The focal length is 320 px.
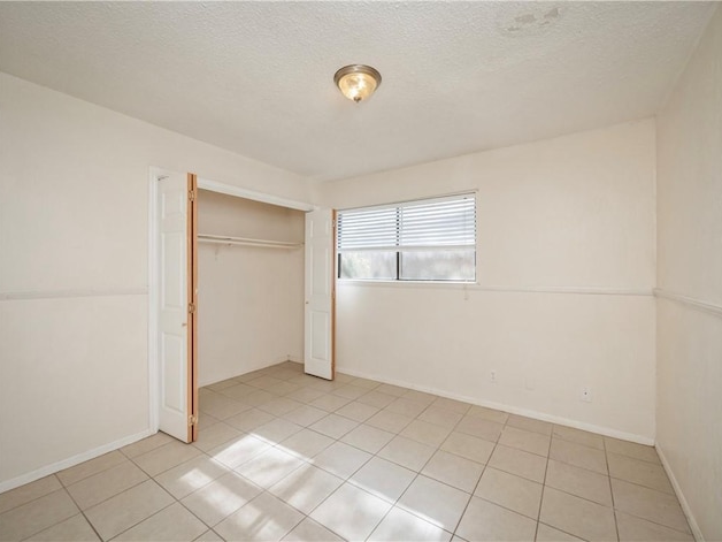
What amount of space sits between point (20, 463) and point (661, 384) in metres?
4.44

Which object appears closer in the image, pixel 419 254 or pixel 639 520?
pixel 639 520

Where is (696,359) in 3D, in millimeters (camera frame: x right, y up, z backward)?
(1818, -480, -1739)

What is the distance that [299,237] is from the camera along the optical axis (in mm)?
4800

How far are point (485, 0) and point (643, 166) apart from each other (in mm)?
2046

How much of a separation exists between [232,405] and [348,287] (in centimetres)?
191

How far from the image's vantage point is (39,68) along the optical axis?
199 cm

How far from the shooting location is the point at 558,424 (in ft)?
9.44

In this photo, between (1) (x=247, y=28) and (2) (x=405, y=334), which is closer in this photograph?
(1) (x=247, y=28)

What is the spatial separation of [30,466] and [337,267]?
3258mm

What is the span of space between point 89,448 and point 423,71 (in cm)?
348

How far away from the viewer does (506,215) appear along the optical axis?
314 centimetres

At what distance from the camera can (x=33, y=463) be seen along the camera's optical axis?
2121 mm

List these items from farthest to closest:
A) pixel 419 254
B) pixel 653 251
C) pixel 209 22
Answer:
pixel 419 254
pixel 653 251
pixel 209 22

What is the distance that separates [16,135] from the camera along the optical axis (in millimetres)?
2074

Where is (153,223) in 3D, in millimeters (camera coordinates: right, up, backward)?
(-1740, 395, -2701)

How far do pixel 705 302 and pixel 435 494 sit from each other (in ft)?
5.93

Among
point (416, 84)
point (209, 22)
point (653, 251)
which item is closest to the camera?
point (209, 22)

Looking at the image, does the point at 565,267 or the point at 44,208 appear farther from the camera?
the point at 565,267

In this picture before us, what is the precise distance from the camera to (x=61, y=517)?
1808 millimetres

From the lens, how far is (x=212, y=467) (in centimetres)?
224

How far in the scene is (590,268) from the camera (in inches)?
108

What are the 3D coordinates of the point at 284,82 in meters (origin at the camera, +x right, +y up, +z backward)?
(-0.50, 1.22, -2.09)
